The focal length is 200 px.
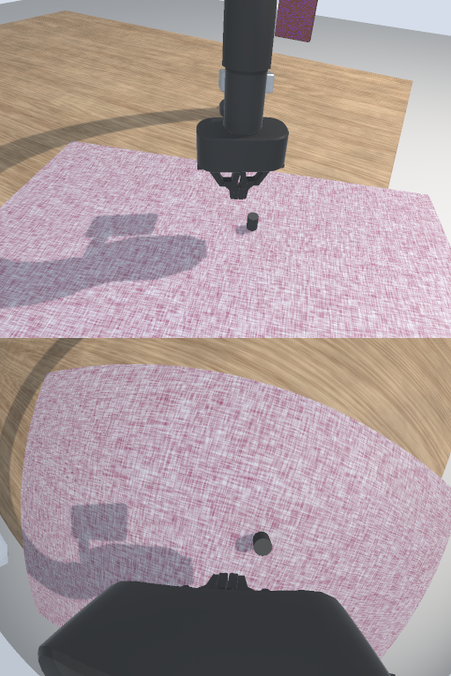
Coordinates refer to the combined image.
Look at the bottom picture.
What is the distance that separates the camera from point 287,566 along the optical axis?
19.3 cm

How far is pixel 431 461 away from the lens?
157 millimetres

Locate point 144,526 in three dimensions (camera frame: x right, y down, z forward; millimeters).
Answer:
(-84, 20, 201)

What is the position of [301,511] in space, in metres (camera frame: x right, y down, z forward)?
(0.072, 0.004, 0.184)

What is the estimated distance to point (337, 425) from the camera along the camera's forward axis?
0.168m

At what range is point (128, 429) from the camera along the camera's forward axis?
0.615ft

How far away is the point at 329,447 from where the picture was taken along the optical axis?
0.172 meters

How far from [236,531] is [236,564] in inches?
1.35

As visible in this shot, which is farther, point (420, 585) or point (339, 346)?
point (420, 585)

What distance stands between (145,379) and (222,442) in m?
0.115

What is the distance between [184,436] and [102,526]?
13.7 cm

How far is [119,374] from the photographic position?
0.179 metres

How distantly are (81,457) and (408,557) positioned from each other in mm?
423

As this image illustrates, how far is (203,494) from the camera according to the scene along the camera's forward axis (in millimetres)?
190

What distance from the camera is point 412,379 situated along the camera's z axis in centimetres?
14.3

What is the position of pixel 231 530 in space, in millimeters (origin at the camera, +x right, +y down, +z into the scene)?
(6, 22, 193)

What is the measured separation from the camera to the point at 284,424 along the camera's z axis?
0.174 metres

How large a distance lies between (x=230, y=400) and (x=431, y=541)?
31.0 cm

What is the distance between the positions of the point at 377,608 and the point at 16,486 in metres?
0.588
